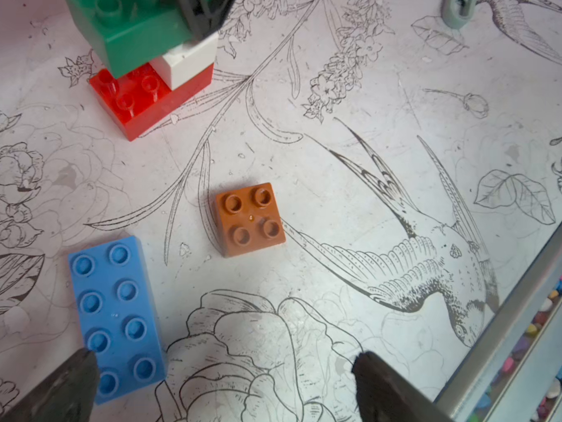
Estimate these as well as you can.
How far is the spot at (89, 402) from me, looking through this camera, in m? Approximately 0.080 meters
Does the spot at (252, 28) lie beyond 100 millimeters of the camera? Yes
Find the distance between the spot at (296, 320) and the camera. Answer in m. Approximately 0.167 meters
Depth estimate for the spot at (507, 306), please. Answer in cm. Approximately 21.6 centimeters
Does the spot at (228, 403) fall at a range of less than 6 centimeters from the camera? No
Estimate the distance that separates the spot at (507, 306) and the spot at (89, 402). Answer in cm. Approximately 24.7 centimeters
